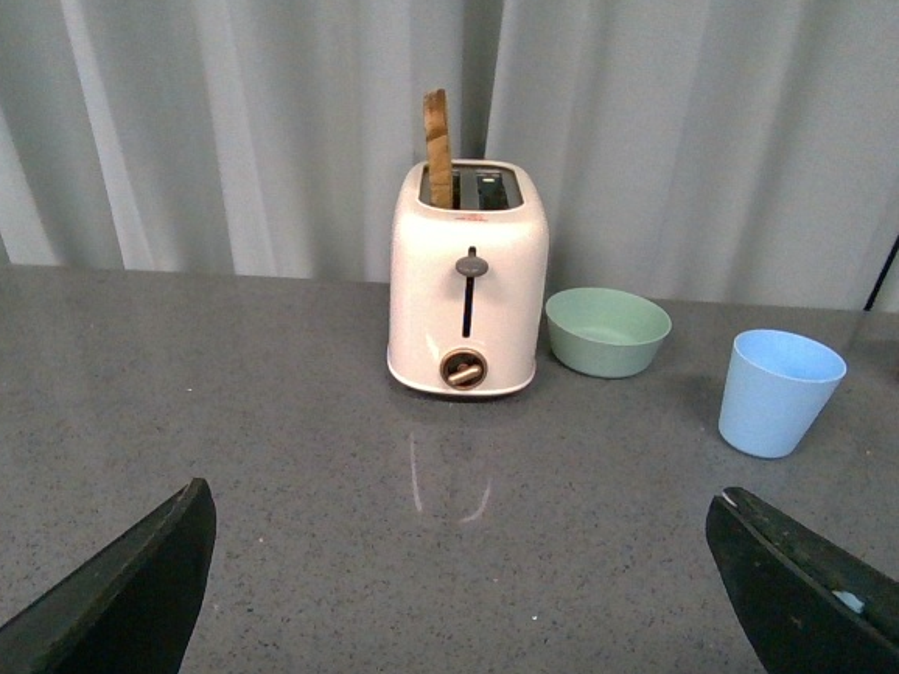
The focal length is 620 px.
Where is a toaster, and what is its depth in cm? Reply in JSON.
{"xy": [468, 263], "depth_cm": 46.1}
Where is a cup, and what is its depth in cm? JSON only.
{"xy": [790, 388], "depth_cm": 45.2}
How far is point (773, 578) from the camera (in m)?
0.08
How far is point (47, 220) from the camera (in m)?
0.78
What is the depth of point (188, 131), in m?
0.72
